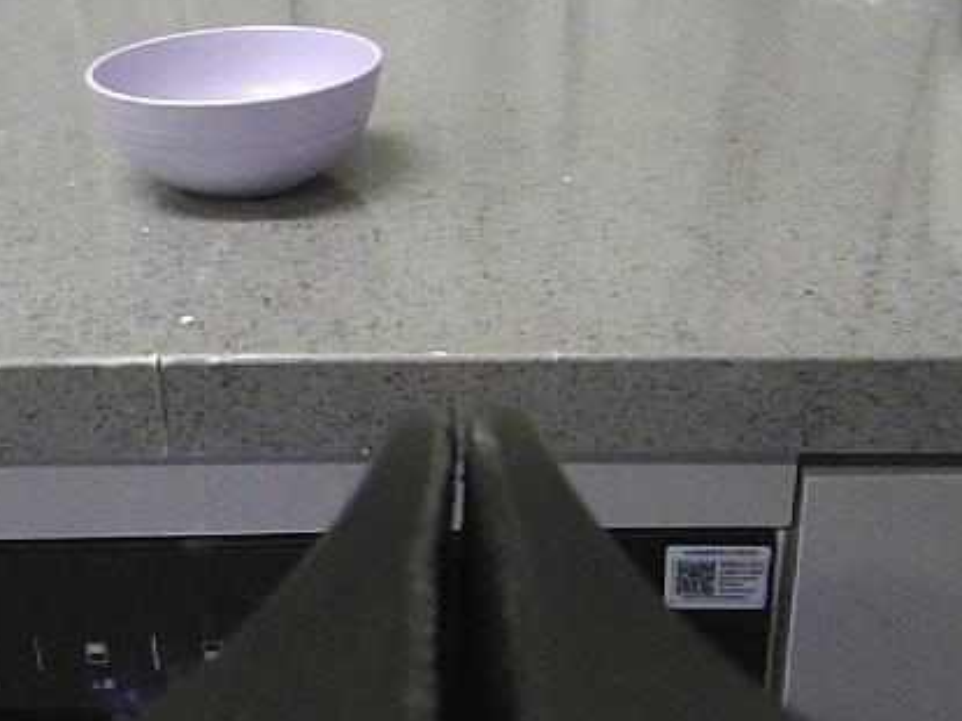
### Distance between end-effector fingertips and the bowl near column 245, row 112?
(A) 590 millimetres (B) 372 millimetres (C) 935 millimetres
B

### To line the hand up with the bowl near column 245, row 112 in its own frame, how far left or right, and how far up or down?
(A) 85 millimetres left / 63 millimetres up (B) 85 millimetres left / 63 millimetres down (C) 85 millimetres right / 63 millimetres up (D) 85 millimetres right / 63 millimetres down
B

